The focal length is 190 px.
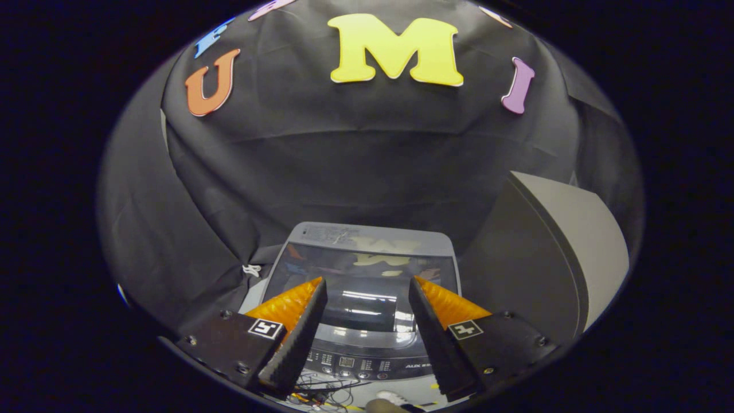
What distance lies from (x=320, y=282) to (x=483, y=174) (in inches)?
26.59

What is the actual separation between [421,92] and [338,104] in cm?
23.4

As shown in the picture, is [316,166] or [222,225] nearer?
[316,166]

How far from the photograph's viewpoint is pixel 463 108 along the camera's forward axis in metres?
0.42

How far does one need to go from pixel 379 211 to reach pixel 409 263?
38.7cm

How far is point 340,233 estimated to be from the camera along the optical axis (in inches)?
14.97

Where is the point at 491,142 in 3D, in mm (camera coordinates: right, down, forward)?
(409, -260, 499)

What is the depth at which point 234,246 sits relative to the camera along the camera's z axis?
2.709 feet

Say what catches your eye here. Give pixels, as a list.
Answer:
- small white cord knot (251, 269)
- grey top-loading washing machine (367, 344)

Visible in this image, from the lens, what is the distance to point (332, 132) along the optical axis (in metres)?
0.49

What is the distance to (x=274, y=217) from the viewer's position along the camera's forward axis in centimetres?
75.1

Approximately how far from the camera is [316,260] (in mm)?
345

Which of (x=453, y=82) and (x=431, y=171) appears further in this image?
(x=431, y=171)

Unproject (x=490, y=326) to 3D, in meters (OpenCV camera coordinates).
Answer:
(0.060, 0.069, 0.058)

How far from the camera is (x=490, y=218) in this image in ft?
1.03

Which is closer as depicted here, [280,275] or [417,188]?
[280,275]

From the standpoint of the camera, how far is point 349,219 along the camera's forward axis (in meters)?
0.74

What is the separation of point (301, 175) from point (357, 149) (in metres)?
0.22
